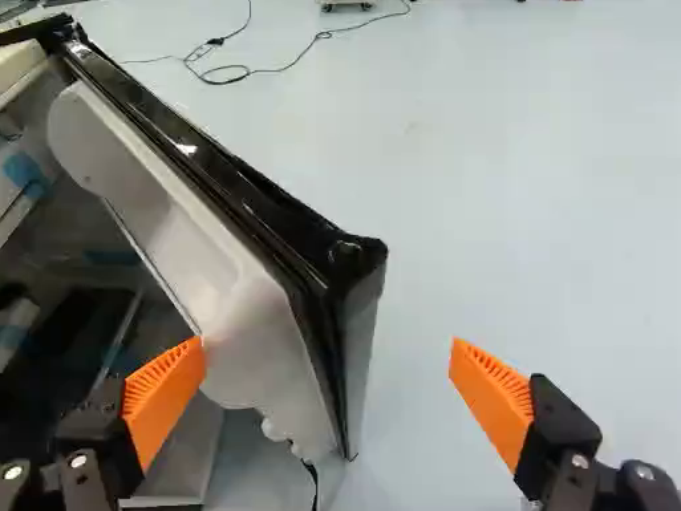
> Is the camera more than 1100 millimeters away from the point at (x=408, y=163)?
yes
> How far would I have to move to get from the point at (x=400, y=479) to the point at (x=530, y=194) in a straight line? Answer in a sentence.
A string stretched from the point at (x=400, y=479) to the point at (x=530, y=194) would measure 118.1 centimeters.
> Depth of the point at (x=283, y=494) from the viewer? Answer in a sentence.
The point at (x=283, y=494) appears at a camera distance of 70.0 centimeters.
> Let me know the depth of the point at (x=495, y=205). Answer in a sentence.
In this image, the depth of the point at (x=495, y=205) is roughly 130.7 centimeters.
